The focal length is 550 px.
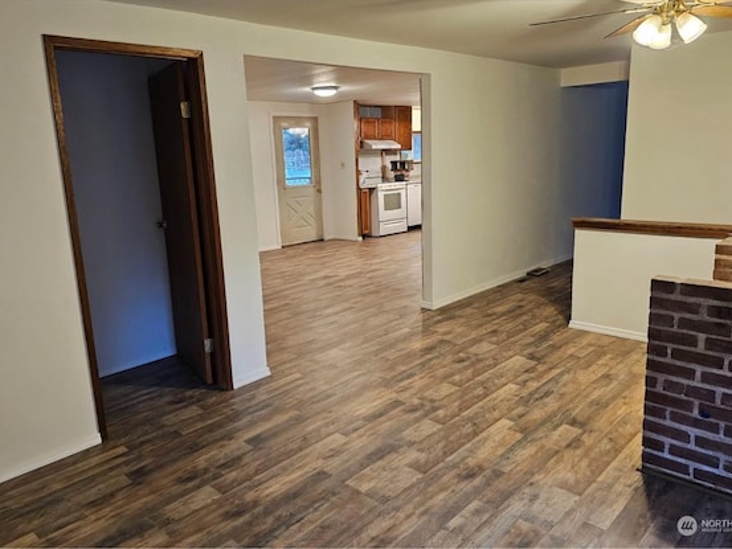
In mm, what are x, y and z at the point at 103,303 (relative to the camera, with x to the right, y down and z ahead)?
(-1810, 201, 3754)

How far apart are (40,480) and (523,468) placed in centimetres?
226

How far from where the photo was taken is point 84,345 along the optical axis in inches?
110

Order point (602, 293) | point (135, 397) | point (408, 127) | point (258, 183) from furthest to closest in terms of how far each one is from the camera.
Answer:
point (408, 127) > point (258, 183) > point (602, 293) > point (135, 397)

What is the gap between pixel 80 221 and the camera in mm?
3564

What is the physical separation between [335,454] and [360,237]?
6603 millimetres

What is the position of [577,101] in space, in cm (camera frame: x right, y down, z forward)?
(255, -209, 671)

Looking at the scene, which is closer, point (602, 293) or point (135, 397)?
point (135, 397)

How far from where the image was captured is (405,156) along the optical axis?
10274 mm

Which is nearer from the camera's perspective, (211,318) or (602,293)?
(211,318)

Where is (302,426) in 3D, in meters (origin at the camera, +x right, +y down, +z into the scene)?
(-0.35, 0.84, 3.02)

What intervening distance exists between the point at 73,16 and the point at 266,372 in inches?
91.0

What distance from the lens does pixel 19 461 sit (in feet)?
8.57

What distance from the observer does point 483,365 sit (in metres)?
3.77

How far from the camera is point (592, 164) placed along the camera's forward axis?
723 centimetres

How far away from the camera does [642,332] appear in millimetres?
4161

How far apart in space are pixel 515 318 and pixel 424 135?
1780mm

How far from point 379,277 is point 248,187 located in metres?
3.29

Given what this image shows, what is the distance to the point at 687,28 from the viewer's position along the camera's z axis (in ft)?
8.87

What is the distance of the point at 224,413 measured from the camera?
3185mm

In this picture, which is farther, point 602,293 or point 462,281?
point 462,281

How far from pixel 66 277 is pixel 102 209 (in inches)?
44.0

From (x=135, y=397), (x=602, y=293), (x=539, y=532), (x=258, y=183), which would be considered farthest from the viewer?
(x=258, y=183)
